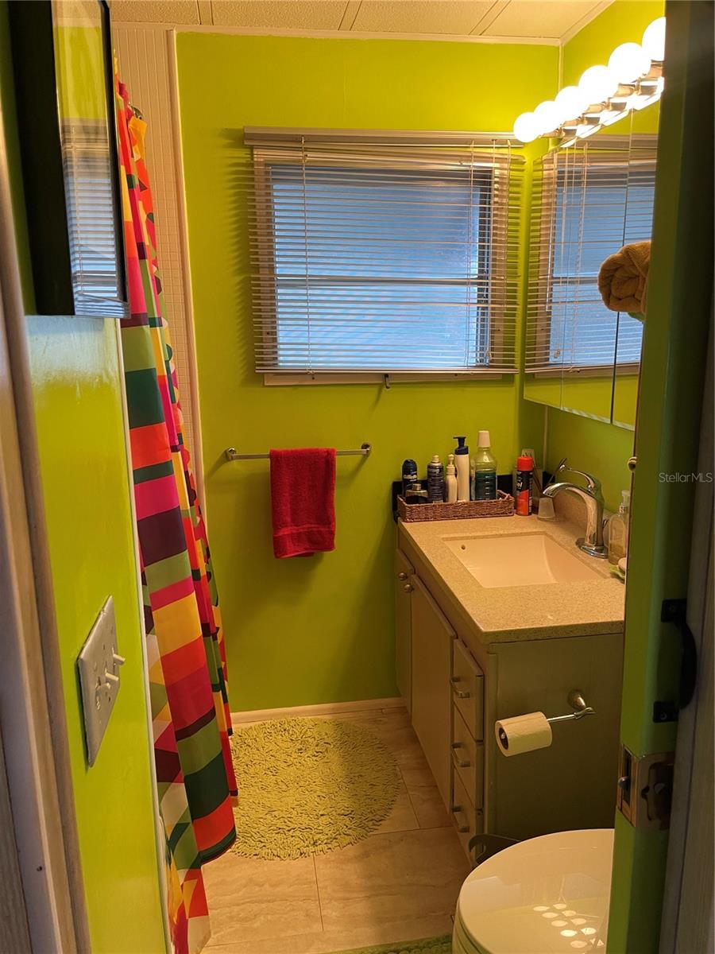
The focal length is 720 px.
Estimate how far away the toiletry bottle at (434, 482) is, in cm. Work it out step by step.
Edges: (435, 455), (436, 502)
Real span: about 16.1 cm
Span in pixels = sqrt((436 - 435)^2 + (502 - 455)^2) = 47 px
Distance from the camera = focal length * real span / span in pixels = 720 * 16.1 / 47 = 246.6 cm
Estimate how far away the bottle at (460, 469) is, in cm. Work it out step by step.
Edges: (460, 436), (464, 502)
Real span: about 22.2 cm
Span in pixels = sqrt((464 - 460)^2 + (502 - 436)^2) = 66 px
Distance from the camera = focal length * real span / span in pixels = 720 * 22.2 / 66 = 242.2 cm
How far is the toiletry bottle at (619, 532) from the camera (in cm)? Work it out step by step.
Edges: (621, 493), (617, 565)
Real span: about 19.7 cm
Span in pixels = sqrt((621 - 617)^2 + (565 - 493)^2) = 72 px
Distance from the camera = focal length * real span / span in pixels = 720 * 19.7 / 72 = 197.0 cm
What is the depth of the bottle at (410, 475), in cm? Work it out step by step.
Edges: (406, 459), (407, 496)
Real span: about 12.7 cm
Span in pixels = sqrt((407 - 406)^2 + (496 - 459)^2) = 37 px
Distance from the camera = focal length * real span / span in pixels = 720 * 12.7 / 37 = 247.1 cm
